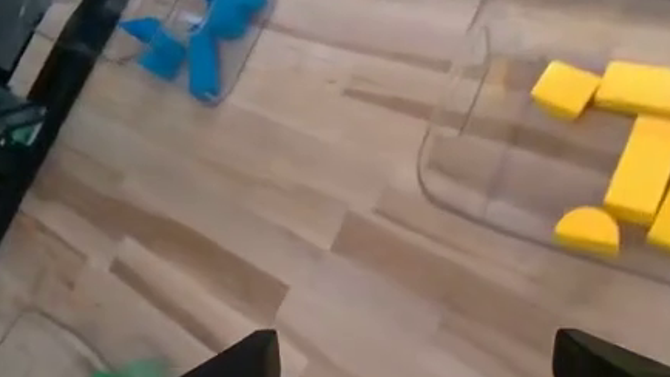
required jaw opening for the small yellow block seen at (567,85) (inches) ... 1.6
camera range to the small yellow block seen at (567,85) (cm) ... 35.4
